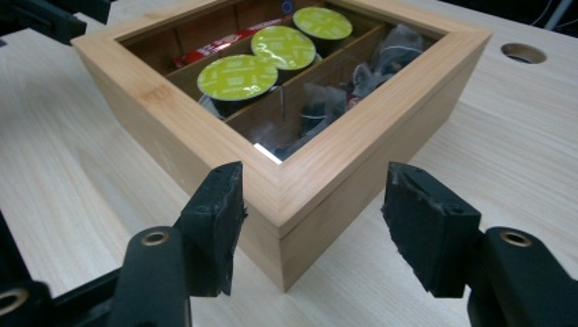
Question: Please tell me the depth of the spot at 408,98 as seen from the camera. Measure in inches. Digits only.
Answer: 6.8

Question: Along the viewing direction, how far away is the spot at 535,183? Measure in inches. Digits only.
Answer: 9.3

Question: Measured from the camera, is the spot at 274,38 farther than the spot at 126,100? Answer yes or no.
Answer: Yes.

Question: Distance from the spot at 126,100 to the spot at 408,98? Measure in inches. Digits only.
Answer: 7.1

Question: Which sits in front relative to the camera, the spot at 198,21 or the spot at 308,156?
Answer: spot at 308,156

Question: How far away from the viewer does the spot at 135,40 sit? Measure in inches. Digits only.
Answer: 9.6

